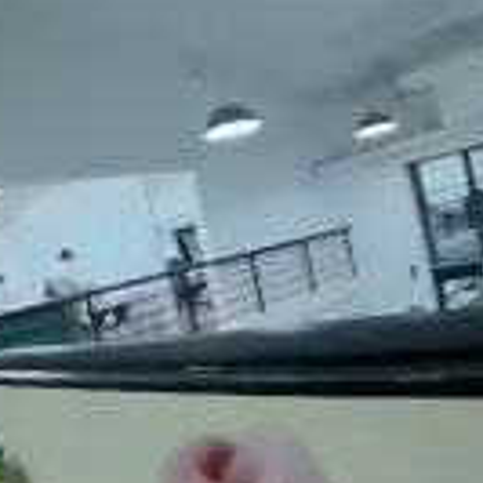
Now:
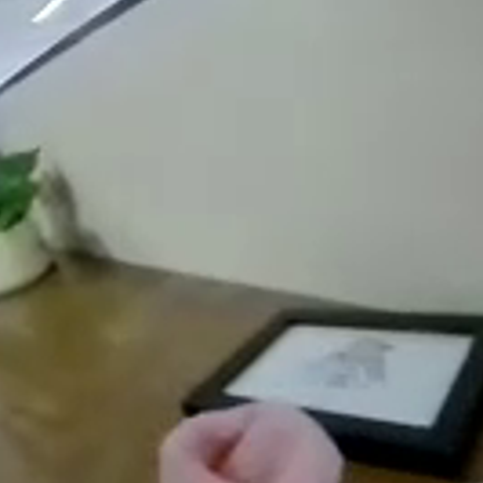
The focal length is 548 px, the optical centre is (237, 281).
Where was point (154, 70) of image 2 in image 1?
[113, 440]
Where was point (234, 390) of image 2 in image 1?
out of view
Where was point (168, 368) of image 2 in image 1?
out of view
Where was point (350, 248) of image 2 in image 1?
out of view
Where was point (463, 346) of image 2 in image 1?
out of view
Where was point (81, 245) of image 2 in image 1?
out of view
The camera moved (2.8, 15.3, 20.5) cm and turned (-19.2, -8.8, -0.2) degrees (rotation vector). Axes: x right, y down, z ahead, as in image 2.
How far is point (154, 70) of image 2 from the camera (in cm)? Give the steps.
Same point in image 1: (113, 440)
Lens distortion: too large to triangulate
Depth ≈ 46.1 cm
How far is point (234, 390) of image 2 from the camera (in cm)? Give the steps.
Same point in image 1: out of view, so can't triangulate
Depth ≈ 31.1 cm
